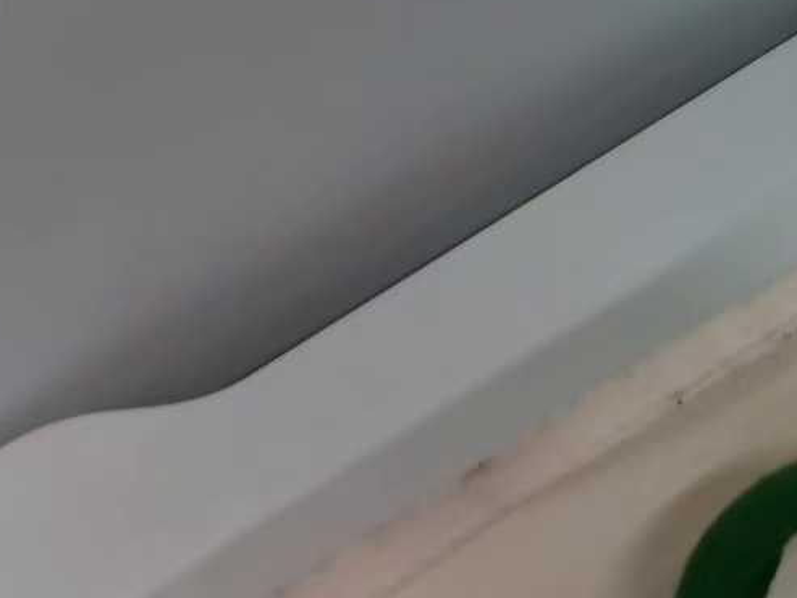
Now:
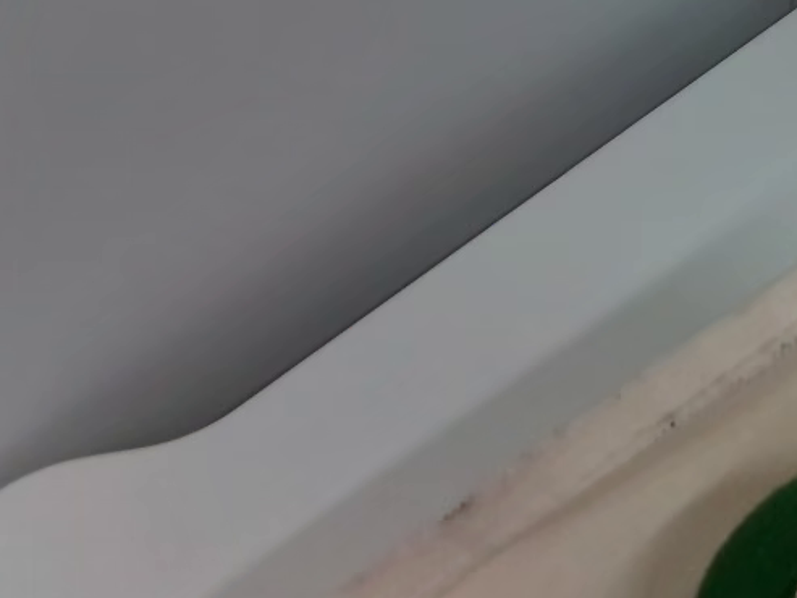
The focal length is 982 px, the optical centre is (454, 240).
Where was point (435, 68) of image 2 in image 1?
[461, 63]
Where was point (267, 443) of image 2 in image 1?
[281, 410]
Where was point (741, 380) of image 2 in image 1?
[744, 365]
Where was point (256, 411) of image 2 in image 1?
[271, 379]
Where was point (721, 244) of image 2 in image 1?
[723, 248]
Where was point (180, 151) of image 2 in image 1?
[219, 124]
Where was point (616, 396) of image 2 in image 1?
[628, 373]
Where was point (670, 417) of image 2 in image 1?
[677, 395]
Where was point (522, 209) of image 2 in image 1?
[534, 204]
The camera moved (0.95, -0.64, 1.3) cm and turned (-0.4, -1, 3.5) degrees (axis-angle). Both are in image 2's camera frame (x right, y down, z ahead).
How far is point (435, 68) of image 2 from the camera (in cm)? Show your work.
In image 1: (461, 63)
Lens distortion: small
Without the rotation = (461, 63) rotated by (0.4, 1, -3.5) degrees = (467, 55)
Parallax in x = 467 - 435 = 32 px
Pixels from centre = 467 - 454 = 13 px
Depth = (focal length * move right - pixels from centre * move ahead) / parallax = (982 * 0.95 - 13 * 1.3) / 32 = (932.9 - 16.9) / 32 = 916 / 32 = 28.6 cm
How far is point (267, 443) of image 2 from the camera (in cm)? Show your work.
In image 1: (281, 410)
Lens distortion: small
Without the rotation = (281, 410) rotated by (0.4, 1, -3.5) degrees = (309, 412)
Parallax in x = 309 - 267 = 42 px
Pixels from centre = 309 - 454 = -145 px
Depth = (focal length * move right - pixels from centre * move ahead) / parallax = (982 * 0.95 - (-145) * 1.3) / 42 = (932.9 - (-188.5)) / 42 = 1121.4 / 42 = 26.7 cm
